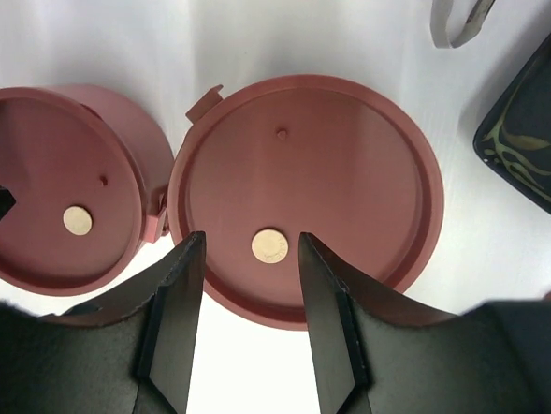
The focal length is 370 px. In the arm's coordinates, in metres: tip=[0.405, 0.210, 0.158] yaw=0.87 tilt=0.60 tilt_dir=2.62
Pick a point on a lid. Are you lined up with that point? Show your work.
Lid: pixel (298, 154)
Where the gripper would land if lowered vertically: (264, 201)
Error right in the image ≈ 0.017 m
Error up in the image ≈ 0.028 m
Image right, in the arm's axes = (cos(yaw), sin(yaw)) = (cos(0.87), sin(0.87)) = (0.645, 0.764)
Image up, in the arm's axes = (-sin(yaw), cos(yaw)) = (-0.764, 0.645)
Move = error right × image right + error up × image up = 0.017 × (0.645, 0.764) + 0.028 × (-0.764, 0.645) = (-0.010, 0.031) m
Target = tip + move = (0.405, 0.210) + (-0.010, 0.031) = (0.395, 0.241) m
Length of the move = √((-0.010)² + 0.031²) = 0.033 m
Lined up (within 0.02 m)? 0.033 ≥ 0.02, so no
